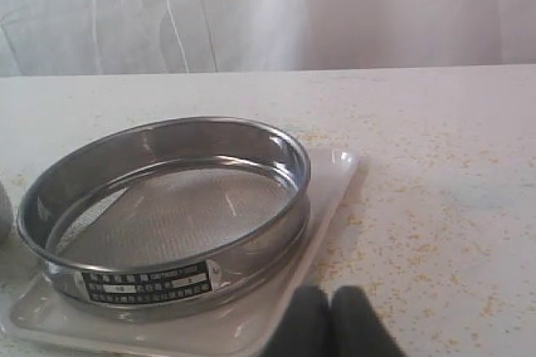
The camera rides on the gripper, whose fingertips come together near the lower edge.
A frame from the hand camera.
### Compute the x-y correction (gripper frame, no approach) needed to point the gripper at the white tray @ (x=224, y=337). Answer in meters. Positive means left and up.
[+0.055, -0.153]

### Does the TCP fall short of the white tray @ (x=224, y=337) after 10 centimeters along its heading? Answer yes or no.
Yes.

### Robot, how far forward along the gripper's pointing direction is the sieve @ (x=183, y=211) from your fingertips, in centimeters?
35.8

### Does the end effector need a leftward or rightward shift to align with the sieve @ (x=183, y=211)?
left

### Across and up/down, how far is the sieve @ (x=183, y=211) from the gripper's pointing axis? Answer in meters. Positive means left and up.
[+0.106, -0.132]

